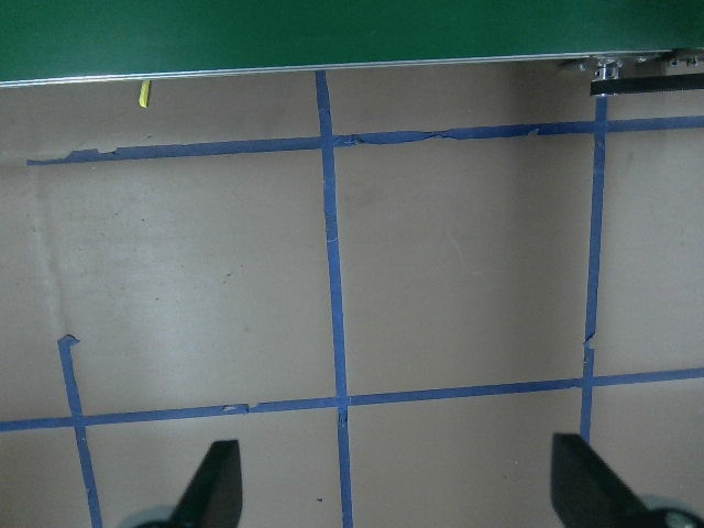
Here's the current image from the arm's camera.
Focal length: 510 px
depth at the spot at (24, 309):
453 mm.
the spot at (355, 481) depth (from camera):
508 mm.
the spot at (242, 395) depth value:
482 mm.
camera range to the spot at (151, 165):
433 mm.
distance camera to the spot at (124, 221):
442 mm.
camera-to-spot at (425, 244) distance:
461 mm.
